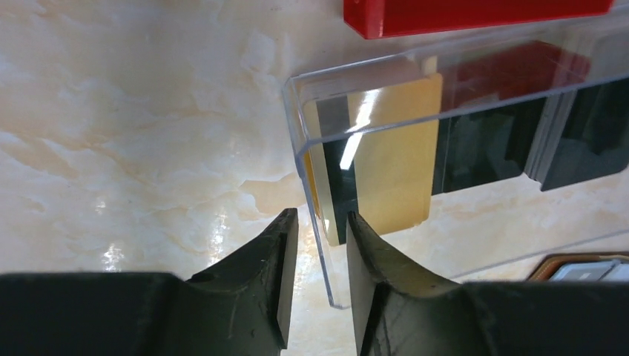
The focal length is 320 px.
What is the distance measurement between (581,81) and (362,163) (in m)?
0.103

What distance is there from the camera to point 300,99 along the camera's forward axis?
135mm

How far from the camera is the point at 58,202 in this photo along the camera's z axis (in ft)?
0.534

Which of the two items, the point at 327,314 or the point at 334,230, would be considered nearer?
the point at 334,230

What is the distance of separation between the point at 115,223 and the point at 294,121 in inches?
4.59

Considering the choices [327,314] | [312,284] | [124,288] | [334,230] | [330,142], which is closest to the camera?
[124,288]

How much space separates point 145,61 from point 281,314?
11.4 centimetres

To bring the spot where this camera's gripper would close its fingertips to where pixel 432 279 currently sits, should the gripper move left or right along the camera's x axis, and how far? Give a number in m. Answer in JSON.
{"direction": "right", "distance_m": 0.026}

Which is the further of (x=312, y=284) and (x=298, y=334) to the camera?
(x=298, y=334)

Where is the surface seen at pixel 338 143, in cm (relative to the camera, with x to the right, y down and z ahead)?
(0.8, -1.5, 13.9)

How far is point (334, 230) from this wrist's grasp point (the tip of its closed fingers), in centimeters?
2.5

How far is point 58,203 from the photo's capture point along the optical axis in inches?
6.43

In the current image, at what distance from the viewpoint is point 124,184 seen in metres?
0.164

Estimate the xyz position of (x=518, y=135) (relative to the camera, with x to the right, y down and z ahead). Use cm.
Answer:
(11.2, -2.4, 17.9)

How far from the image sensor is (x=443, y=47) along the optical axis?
0.498ft

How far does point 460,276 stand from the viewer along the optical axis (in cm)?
27.4

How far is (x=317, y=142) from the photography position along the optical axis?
13.1 cm

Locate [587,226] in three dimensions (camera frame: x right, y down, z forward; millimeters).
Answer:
(224, 41, 265)

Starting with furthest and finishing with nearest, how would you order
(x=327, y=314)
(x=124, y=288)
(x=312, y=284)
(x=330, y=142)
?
(x=327, y=314) > (x=312, y=284) > (x=330, y=142) > (x=124, y=288)

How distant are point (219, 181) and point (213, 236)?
4.3cm

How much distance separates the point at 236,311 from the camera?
0.048 m

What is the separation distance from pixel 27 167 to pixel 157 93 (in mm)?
74

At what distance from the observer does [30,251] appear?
0.177 meters

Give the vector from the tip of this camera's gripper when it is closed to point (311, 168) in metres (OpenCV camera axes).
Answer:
(-0.004, -0.024, -0.003)

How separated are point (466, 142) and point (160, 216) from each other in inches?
6.89

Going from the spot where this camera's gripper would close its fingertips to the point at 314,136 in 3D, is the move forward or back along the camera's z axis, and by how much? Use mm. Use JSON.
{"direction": "back", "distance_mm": 19}
